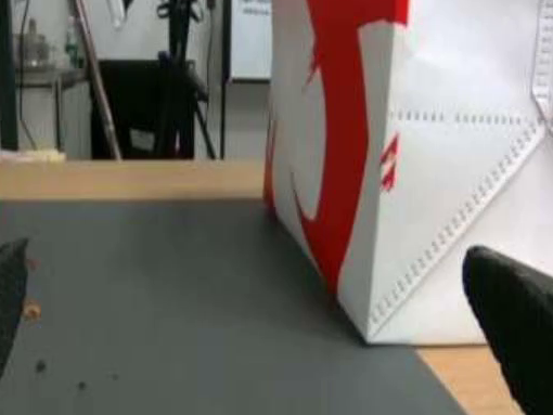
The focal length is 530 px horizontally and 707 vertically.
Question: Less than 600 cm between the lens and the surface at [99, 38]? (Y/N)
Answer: Y.

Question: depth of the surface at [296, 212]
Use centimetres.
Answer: 42.6 cm.

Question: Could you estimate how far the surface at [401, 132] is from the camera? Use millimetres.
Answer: 285 mm.

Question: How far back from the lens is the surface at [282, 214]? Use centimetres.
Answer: 47.6 cm.

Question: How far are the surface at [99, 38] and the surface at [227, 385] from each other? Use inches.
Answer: 108.6 in.

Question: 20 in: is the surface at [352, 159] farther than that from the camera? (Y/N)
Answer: N.

